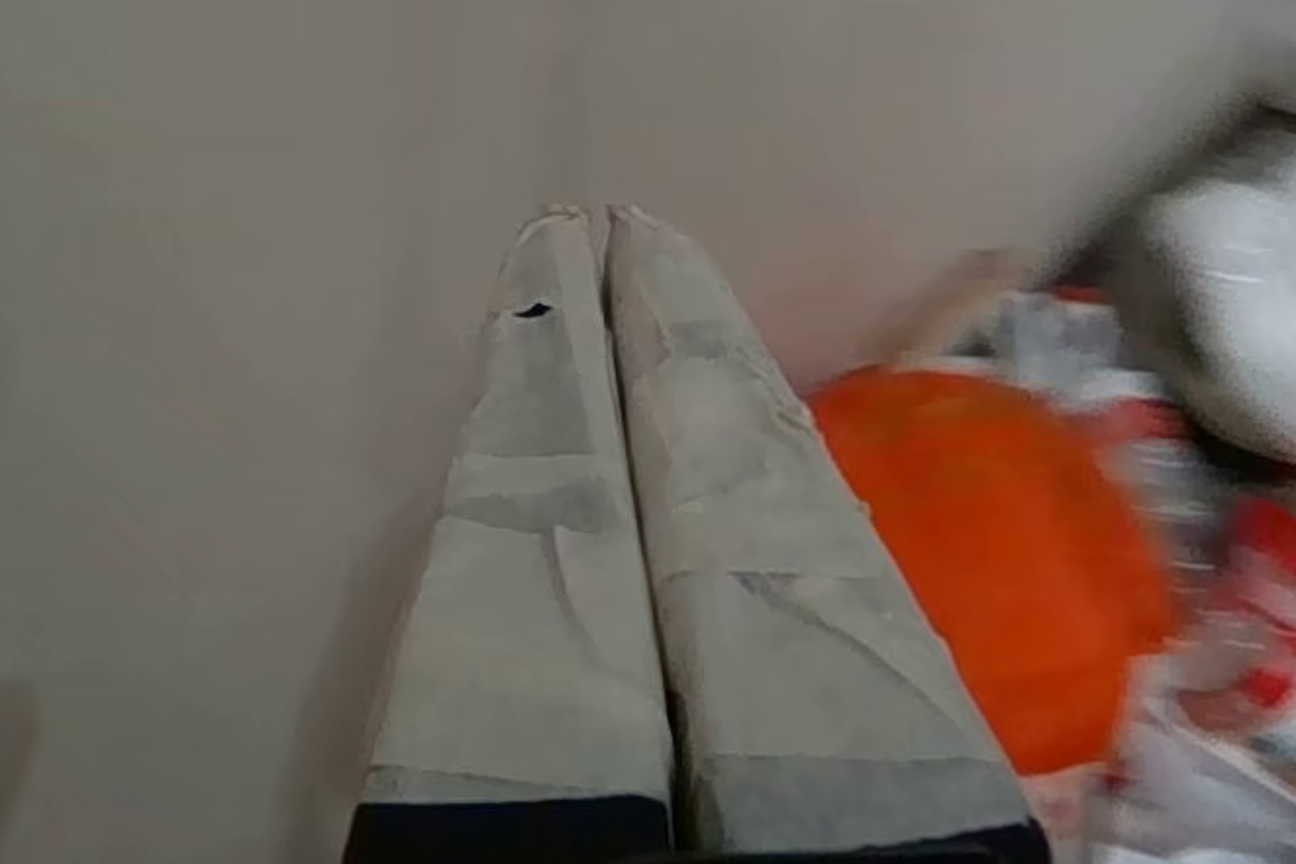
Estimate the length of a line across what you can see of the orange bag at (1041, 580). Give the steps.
Real span ~ 17.2 cm
Edges: (919, 371), (1121, 718)
Span in the image = sqrt((1121 - 919)**2 + (718 - 371)**2) = 402 px
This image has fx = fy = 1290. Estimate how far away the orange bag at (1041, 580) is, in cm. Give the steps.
Distance = focal length * real span / span in the image = 1290 * 17.2 / 402 = 55.2 cm
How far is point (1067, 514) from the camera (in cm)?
56.2
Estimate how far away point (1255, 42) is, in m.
0.98
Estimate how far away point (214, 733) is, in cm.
48.4
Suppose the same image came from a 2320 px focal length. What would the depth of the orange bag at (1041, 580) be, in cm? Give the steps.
Distance = focal length * real span / span in the image = 2320 * 17.2 / 402 = 99.3 cm
